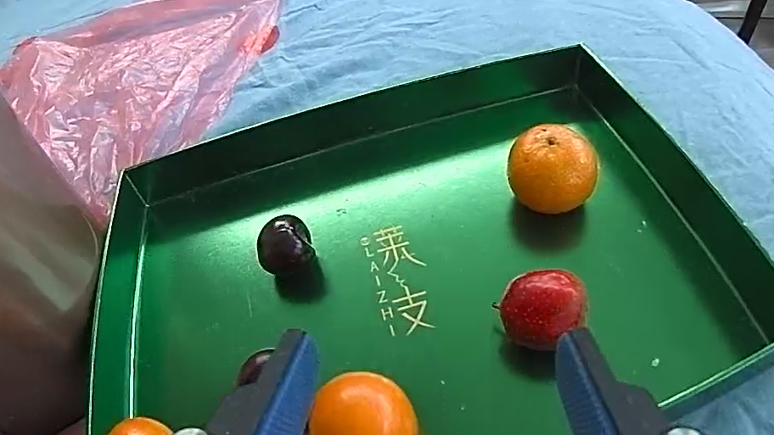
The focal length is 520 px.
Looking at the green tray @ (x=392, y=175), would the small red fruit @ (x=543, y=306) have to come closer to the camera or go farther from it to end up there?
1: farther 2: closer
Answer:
1
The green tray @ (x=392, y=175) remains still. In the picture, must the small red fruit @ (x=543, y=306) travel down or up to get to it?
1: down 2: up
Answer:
2
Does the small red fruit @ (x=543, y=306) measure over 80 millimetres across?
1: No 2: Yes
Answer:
1
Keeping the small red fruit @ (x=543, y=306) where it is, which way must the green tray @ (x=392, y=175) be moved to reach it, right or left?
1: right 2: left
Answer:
1
